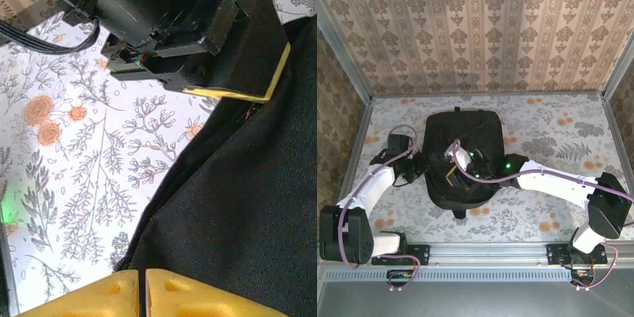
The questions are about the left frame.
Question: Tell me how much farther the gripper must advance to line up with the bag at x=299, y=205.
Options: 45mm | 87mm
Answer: 87mm

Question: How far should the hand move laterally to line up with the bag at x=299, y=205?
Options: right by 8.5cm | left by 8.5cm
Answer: right by 8.5cm

